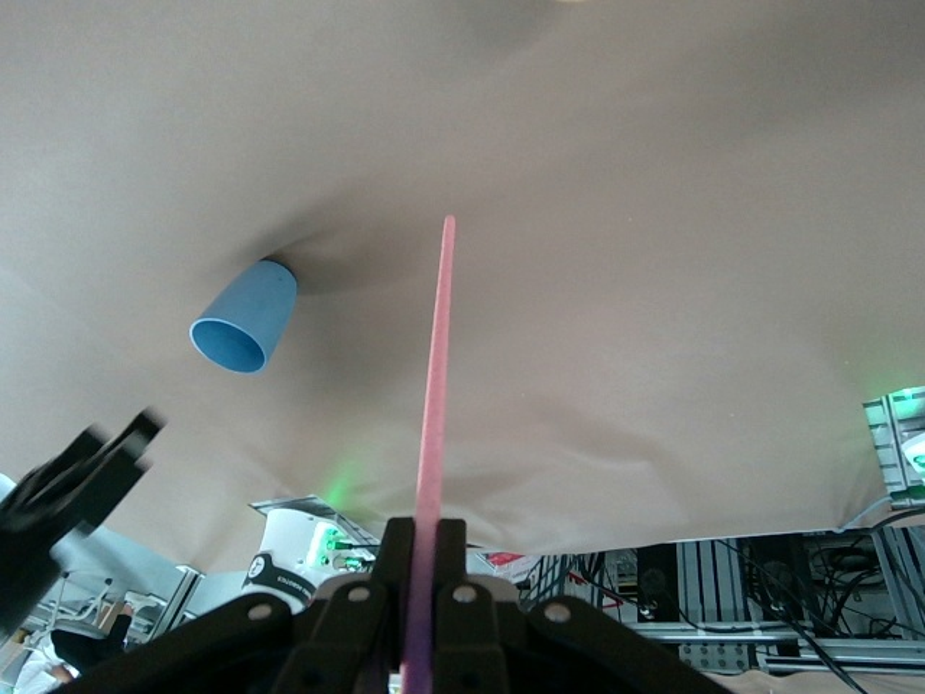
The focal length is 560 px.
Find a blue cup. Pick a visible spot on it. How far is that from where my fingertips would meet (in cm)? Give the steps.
Where the fingertips would meet: pixel (429, 552), depth ≈ 16.4 cm
Blue cup: pixel (246, 317), depth ≈ 52.6 cm
Forward = object depth − fingertip depth = 52.6 − 16.4 = 36.2 cm
Right of the fingertips ≈ -19.6 cm
Down from the fingertips ≈ -9.0 cm
Total distance = √(forward² + right² + down²) = √(36.2² + (-19.6)² + (-9.0)²) = 42.1 cm
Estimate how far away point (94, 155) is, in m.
0.535
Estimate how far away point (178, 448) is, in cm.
97.6
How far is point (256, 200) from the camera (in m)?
0.536
